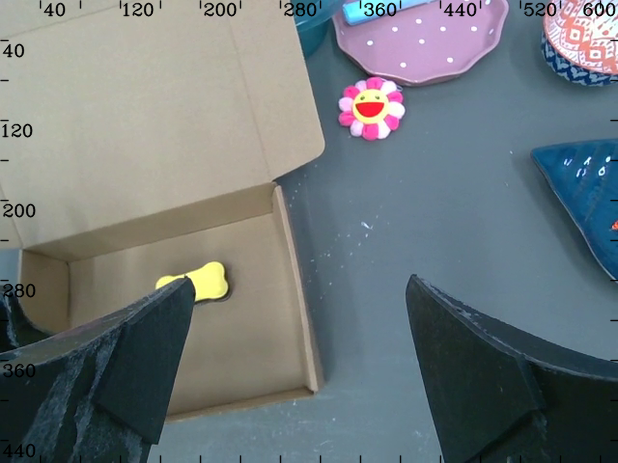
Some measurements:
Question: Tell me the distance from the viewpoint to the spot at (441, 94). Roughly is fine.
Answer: 421 mm

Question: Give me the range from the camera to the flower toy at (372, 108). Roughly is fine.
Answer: 408 mm

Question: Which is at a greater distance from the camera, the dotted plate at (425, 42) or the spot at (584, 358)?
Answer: the dotted plate at (425, 42)

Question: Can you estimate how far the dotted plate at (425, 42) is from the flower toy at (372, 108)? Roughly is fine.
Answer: 111 mm

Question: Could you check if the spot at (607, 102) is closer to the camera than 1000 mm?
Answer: yes

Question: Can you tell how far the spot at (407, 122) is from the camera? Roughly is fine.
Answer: 417 mm

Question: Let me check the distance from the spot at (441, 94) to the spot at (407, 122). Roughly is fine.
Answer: 53 mm

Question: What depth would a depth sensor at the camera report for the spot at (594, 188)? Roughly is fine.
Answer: 354 mm

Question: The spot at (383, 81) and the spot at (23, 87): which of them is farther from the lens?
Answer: the spot at (383, 81)

